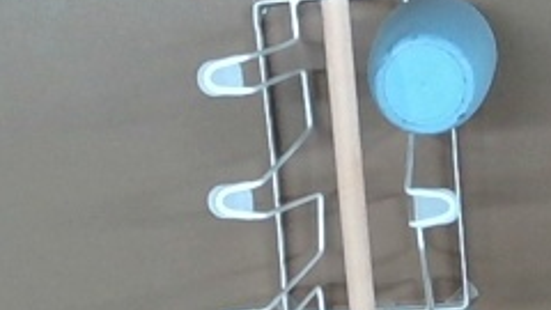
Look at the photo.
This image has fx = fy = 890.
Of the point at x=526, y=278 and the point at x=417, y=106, the point at x=417, y=106 is higher.
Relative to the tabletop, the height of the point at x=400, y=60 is 161 mm.
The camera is 623 mm above the tabletop.
